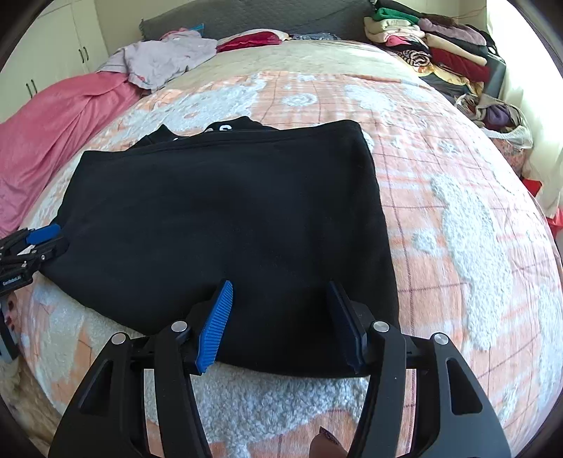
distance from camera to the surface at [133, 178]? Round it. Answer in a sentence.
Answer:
The distance from the camera to the surface at [133, 178] is 0.19 metres.
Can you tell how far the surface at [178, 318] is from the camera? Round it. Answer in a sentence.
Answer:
The surface at [178, 318] lies at roughly 0.11 metres from the camera.
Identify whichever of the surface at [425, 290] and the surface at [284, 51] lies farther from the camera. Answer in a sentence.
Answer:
In this photo, of the surface at [425, 290] and the surface at [284, 51], the more distant one is the surface at [284, 51].
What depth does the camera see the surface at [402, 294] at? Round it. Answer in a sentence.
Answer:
In camera coordinates, the surface at [402, 294] has a depth of 0.12 metres.
